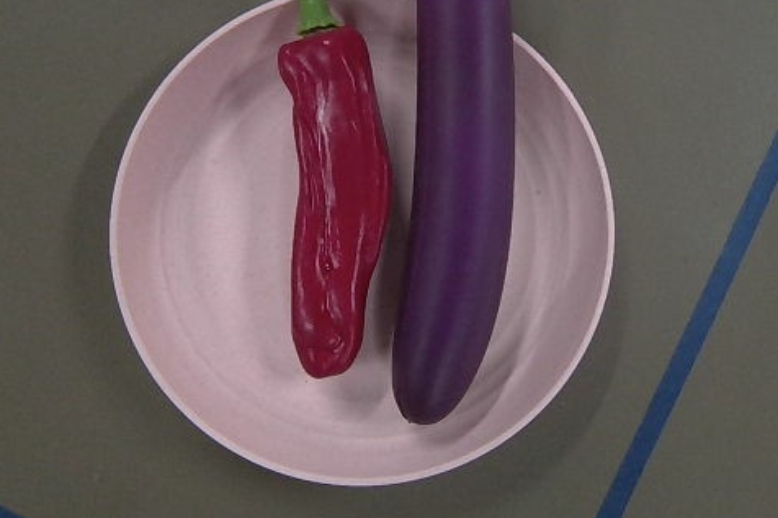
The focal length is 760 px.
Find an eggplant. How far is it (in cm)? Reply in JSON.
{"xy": [458, 241], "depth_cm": 27.9}
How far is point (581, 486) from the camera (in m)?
0.324
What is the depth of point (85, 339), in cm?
31.3
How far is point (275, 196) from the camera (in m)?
0.320
